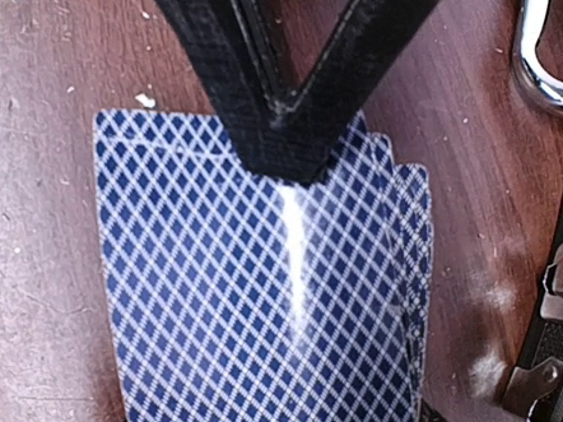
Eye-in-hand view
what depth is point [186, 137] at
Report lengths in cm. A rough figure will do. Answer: Looks like 8cm.
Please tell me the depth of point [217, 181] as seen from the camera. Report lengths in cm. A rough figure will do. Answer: Approximately 8cm.
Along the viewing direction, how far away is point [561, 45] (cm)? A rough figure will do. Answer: Maybe 14cm.
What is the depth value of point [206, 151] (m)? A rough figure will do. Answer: Estimated at 0.08m.
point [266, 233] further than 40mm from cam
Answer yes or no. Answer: yes
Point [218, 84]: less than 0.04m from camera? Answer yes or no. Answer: no
